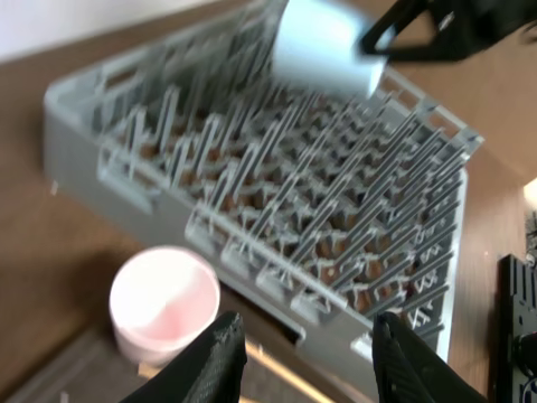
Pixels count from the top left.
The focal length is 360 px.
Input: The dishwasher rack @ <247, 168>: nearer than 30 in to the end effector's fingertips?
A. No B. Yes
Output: B. Yes
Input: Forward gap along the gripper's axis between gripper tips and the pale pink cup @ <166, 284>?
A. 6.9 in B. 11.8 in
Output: A. 6.9 in
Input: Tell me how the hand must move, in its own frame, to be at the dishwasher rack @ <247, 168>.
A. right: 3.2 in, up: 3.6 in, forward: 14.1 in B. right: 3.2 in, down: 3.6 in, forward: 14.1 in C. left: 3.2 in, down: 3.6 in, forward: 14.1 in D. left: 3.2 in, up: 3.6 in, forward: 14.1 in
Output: C. left: 3.2 in, down: 3.6 in, forward: 14.1 in
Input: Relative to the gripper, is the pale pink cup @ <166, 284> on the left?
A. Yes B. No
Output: A. Yes
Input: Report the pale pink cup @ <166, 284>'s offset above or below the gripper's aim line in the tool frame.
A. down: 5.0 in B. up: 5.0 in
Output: A. down: 5.0 in
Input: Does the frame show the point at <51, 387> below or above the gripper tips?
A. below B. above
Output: A. below
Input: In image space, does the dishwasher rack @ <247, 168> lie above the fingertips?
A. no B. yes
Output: B. yes
